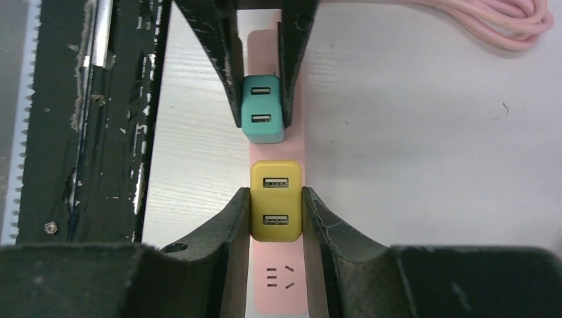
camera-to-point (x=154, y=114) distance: 26.3 cm
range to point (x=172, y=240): 26.1 cm
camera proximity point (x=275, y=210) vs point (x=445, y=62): point (x=275, y=210)
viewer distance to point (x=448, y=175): 24.8 cm
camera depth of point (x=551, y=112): 24.3 cm
